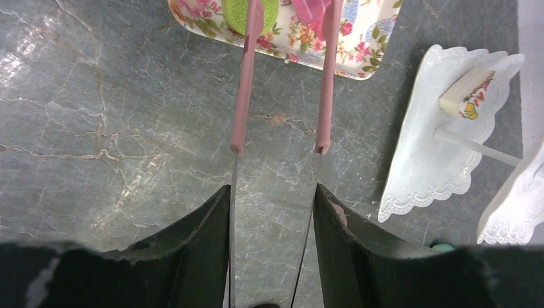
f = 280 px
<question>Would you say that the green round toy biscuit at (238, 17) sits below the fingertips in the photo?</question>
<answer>No.</answer>
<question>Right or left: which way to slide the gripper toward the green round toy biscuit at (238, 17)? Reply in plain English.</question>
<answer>To line up with the green round toy biscuit at (238, 17), the gripper must shift left.</answer>
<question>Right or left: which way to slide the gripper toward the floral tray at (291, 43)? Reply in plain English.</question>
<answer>To line up with the floral tray at (291, 43), the gripper must shift right.</answer>
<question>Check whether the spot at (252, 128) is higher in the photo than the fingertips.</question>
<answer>Yes.</answer>
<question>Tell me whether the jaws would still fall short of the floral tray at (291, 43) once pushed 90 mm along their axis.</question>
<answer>yes</answer>
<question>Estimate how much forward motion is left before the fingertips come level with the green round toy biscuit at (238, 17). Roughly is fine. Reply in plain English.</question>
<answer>The gripper's remaining advance to be level with the green round toy biscuit at (238, 17) is 5 in.</answer>
